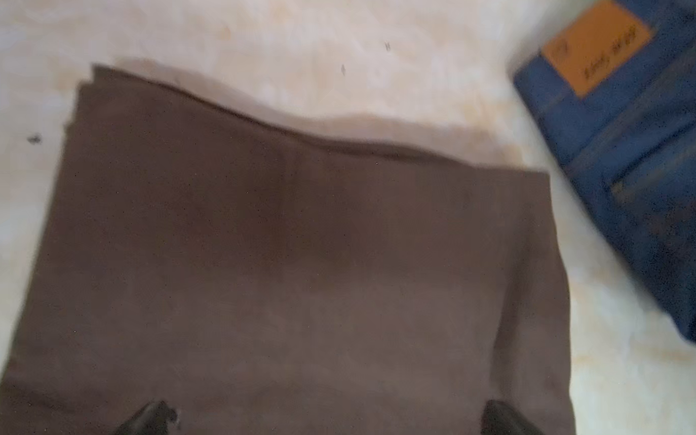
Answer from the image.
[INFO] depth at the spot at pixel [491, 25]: 13.4 inches.
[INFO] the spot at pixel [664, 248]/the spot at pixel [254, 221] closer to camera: The spot at pixel [254, 221].
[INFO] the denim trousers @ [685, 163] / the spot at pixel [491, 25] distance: 7.5 inches.
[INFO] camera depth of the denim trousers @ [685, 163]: 11.4 inches.
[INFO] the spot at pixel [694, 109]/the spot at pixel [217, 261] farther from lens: The spot at pixel [694, 109].
